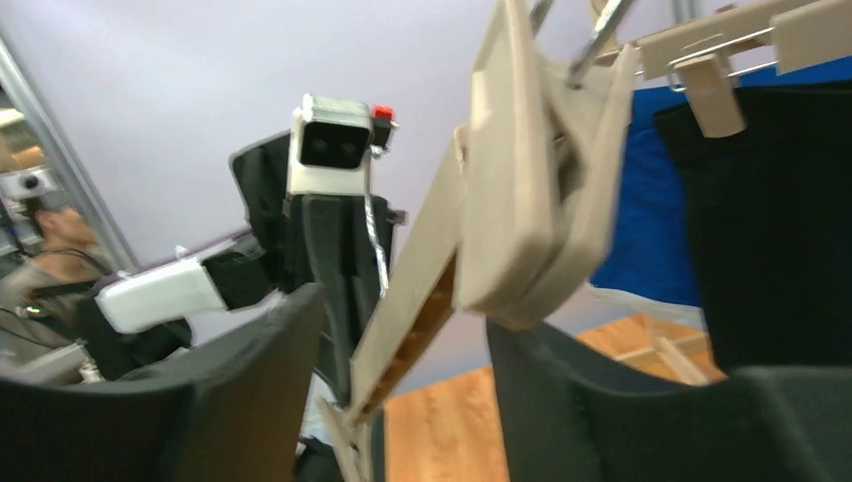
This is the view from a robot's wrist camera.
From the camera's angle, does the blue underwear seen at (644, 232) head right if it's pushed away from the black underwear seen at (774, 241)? No
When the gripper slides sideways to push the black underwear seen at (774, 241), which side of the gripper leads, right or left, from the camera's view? Right
